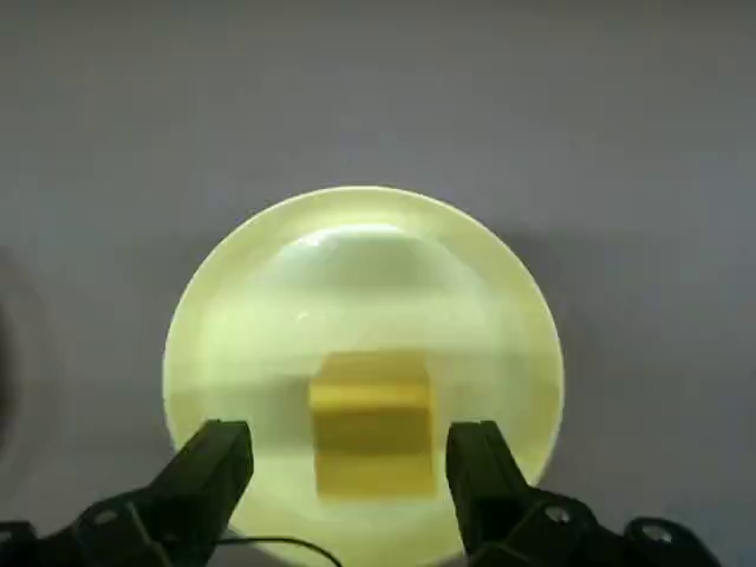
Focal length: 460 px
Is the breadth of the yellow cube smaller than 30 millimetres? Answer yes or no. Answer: no
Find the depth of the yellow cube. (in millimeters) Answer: around 174 millimetres
